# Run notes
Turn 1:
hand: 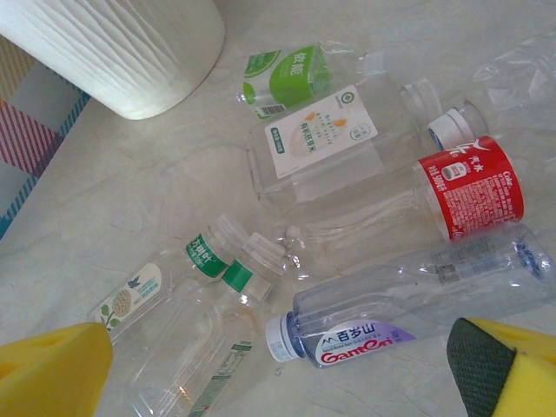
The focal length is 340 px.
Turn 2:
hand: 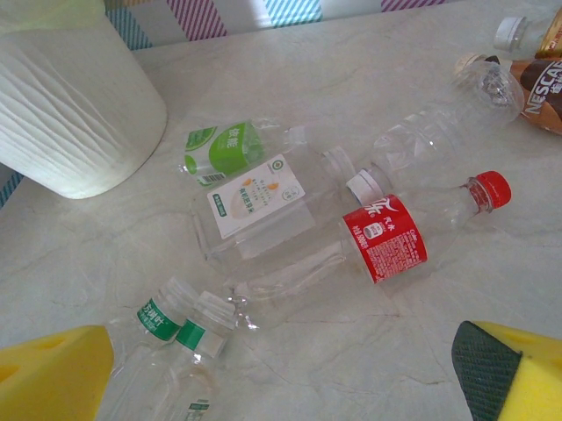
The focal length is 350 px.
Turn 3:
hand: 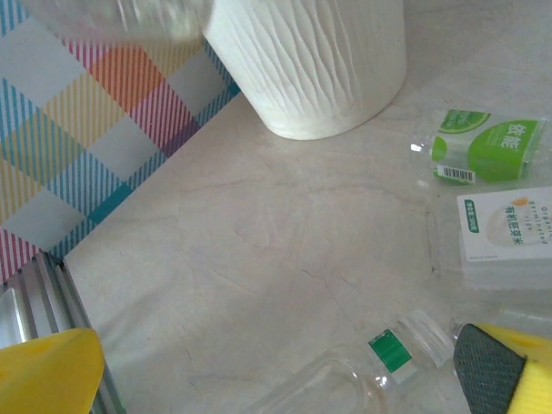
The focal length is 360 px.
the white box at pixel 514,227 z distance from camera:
0.260m
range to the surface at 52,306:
0.500m
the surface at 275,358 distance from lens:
0.328m
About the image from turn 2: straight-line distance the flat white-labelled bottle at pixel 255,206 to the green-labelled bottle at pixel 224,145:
0.091m
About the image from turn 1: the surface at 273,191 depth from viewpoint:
0.286m
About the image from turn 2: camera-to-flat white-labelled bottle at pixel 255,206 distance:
0.325m
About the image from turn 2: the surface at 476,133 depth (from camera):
0.298m
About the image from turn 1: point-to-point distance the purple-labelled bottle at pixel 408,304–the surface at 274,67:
0.248m
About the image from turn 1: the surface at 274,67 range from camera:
0.334m
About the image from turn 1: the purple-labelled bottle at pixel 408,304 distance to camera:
0.208m
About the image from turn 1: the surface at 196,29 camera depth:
0.421m
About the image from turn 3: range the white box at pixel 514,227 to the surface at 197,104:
0.552m
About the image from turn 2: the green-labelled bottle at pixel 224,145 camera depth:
0.374m
